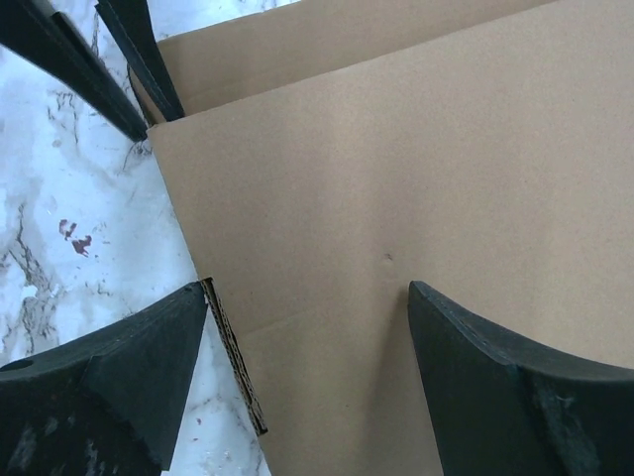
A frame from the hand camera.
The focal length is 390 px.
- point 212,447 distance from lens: 19.3 centimetres
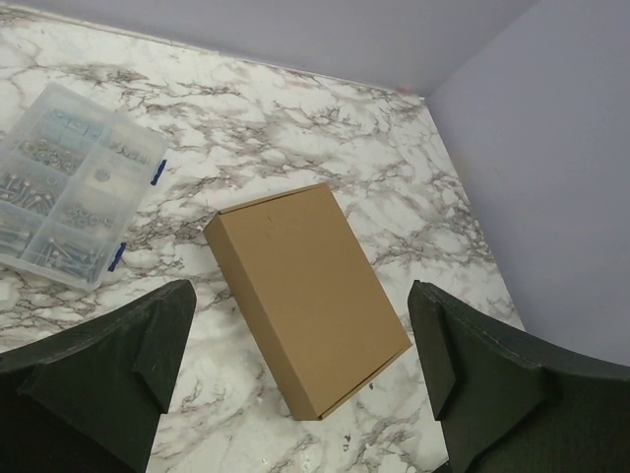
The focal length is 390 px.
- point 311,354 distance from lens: 44.0 centimetres
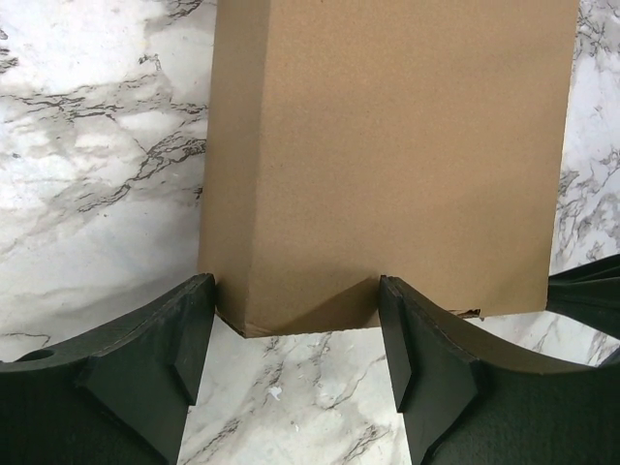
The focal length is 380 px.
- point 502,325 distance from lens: 30.0 centimetres
